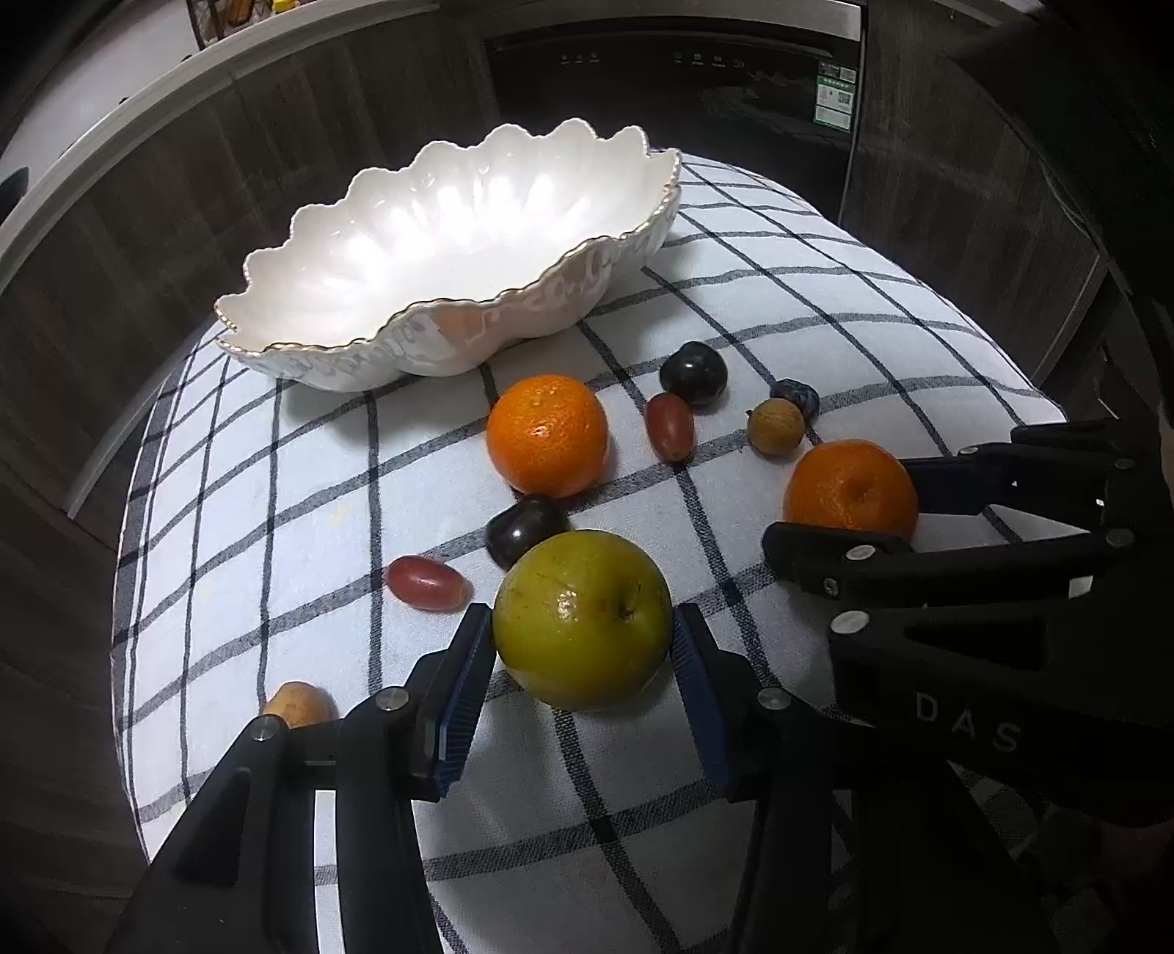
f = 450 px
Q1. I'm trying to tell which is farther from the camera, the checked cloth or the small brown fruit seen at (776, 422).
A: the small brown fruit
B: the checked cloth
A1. A

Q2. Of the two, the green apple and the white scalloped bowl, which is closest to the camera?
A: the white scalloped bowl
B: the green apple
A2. B

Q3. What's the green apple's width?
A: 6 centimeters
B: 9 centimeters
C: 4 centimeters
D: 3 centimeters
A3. C

